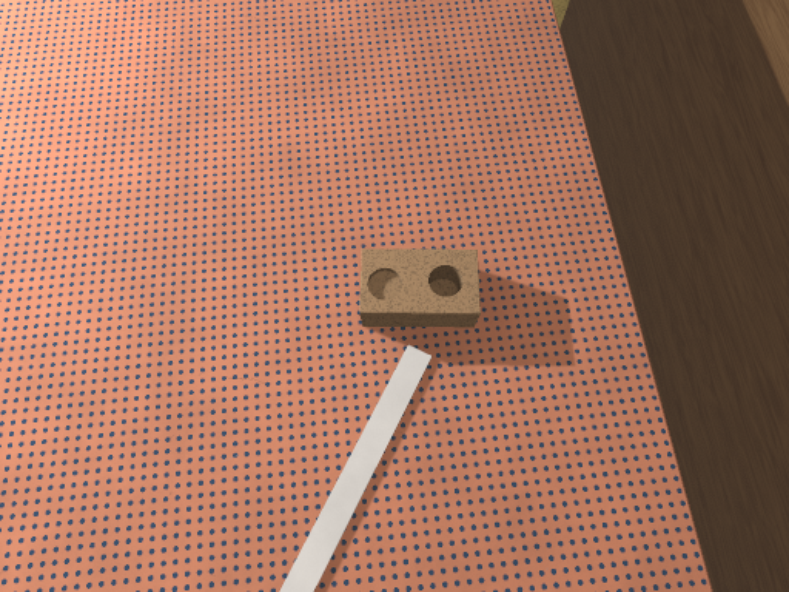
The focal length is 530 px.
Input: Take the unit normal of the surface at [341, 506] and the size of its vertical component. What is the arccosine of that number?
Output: 0 degrees
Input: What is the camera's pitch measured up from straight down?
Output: 20 degrees
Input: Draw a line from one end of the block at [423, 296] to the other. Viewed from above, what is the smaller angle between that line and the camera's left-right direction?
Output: 1 degree
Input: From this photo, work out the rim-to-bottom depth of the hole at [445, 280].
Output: 0.03 meters
